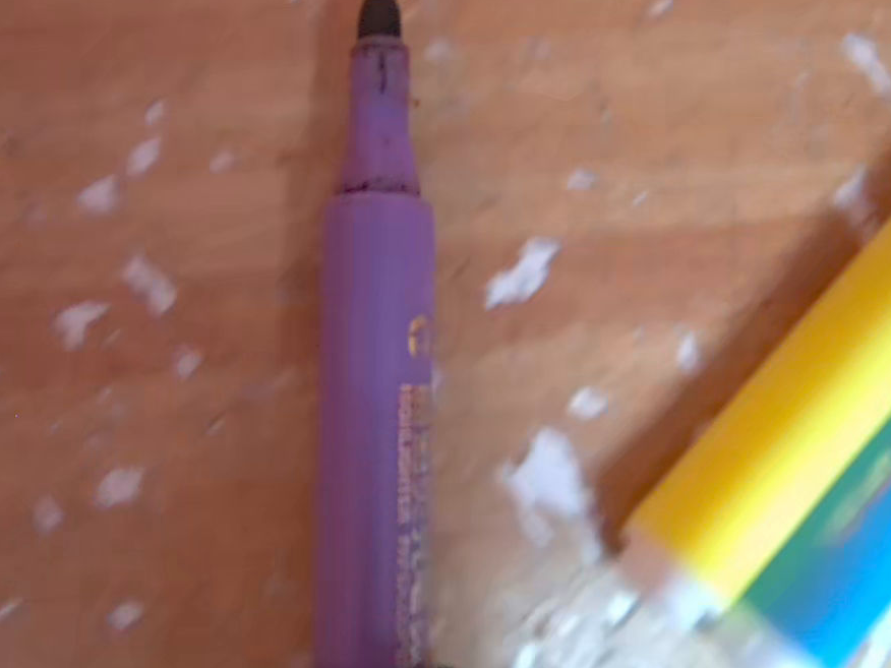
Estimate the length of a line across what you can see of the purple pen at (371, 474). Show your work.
Physical size ≈ 1.4 cm
Opposite edges: (319, 474), (429, 475)
Size in the image = sqrt((429 - 319)^2 + (475 - 474)^2) = 110 px
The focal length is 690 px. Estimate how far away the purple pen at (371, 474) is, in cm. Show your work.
Depth = focal length * physical size / size in the image = 690 * 1.4 / 110 = 8.8 cm
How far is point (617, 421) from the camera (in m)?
0.102
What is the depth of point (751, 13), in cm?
10.3
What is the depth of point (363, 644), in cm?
8.4
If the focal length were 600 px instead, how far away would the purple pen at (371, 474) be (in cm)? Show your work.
Depth = focal length * physical size / size in the image = 600 * 1.4 / 110 = 7.6 cm
